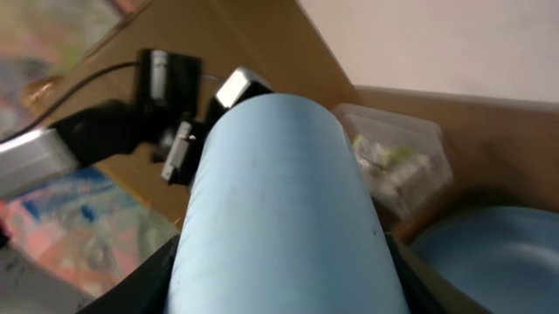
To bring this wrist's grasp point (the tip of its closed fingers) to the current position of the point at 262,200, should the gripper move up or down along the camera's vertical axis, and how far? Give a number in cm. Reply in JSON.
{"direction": "up", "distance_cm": 2.3}

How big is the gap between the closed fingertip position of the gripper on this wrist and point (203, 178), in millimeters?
37

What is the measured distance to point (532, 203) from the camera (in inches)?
13.46

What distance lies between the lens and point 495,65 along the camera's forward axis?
0.467m

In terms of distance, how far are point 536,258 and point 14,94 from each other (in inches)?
48.22

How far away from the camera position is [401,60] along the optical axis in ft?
2.213

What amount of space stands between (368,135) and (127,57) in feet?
2.408

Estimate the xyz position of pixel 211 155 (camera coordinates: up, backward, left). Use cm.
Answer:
(0.0, -10.3, 2.4)

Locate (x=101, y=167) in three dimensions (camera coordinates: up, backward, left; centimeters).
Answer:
(-3.8, -92.9, 57.7)

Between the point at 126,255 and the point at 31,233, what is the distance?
0.990ft

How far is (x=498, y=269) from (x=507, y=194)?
114mm

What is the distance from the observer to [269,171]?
8.5 centimetres

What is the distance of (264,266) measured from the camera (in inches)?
2.60

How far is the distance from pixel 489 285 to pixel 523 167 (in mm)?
184

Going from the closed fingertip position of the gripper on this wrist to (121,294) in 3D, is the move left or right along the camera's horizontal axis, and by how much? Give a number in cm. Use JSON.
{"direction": "left", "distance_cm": 3.7}

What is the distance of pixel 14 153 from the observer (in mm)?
291

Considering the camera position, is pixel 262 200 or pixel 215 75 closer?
pixel 262 200

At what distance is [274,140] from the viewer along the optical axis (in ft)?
0.313

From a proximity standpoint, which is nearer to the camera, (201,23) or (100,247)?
(201,23)

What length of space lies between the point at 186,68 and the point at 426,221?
0.388 meters

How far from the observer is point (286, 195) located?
3.10 inches

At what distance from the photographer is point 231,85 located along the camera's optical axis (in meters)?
0.272

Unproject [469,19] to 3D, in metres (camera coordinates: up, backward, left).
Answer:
(0.217, -0.447, -0.307)

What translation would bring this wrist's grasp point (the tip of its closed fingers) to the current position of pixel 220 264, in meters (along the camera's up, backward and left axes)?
(0.009, 0.027, 0.013)

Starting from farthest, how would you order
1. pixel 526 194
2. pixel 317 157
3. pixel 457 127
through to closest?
pixel 457 127, pixel 526 194, pixel 317 157

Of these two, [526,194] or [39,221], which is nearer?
[526,194]

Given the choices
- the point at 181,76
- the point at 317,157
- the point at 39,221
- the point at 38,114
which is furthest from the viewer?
the point at 39,221
